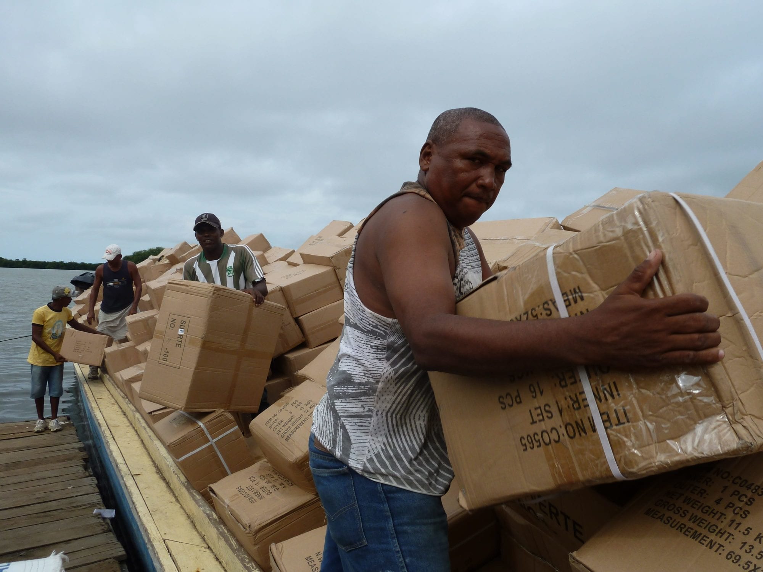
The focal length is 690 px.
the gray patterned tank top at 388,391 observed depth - 59.3 in
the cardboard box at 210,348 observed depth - 136.9 in
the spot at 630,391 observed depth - 46.6 in
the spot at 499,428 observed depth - 54.3 in
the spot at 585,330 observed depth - 45.6 in
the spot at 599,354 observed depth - 45.7 in
